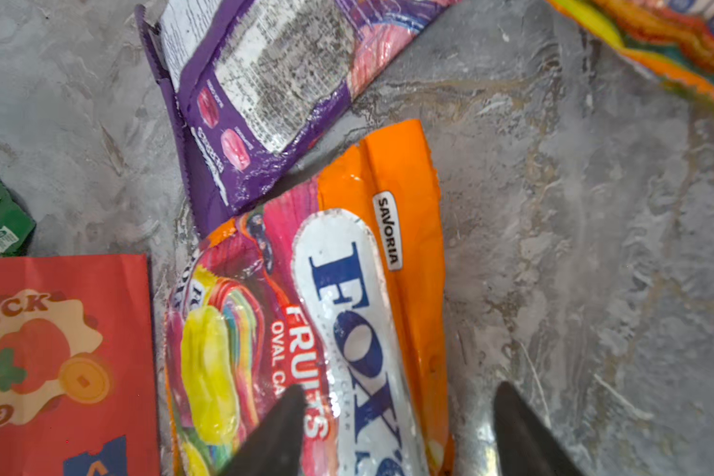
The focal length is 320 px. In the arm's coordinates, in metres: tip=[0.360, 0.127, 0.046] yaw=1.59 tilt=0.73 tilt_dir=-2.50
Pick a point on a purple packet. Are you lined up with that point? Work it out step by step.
Purple packet: pixel (293, 14)
Spot straight below the gripper: (434, 365)
Offset right in the image ≈ -0.047 m
Offset up in the image ≈ 0.130 m
Image right, in the arm's axes = (cos(yaw), sin(yaw)) = (cos(1.59), sin(1.59)) = (-0.019, 1.000)
Image up, in the arm's axes = (-sin(yaw), cos(yaw)) = (-1.000, -0.019)
Move = offset right × image right + offset up × image up = -0.047 × (-0.019, 1.000) + 0.130 × (-1.000, -0.019) = (-0.129, -0.049) m
New position = tip + move = (0.360, 0.127) + (-0.129, -0.049) = (0.231, 0.078) m
Length of the move = √((-0.129)² + (-0.049)²) = 0.138 m
Lined up (within 0.02 m)? 0.138 ≥ 0.02, so no
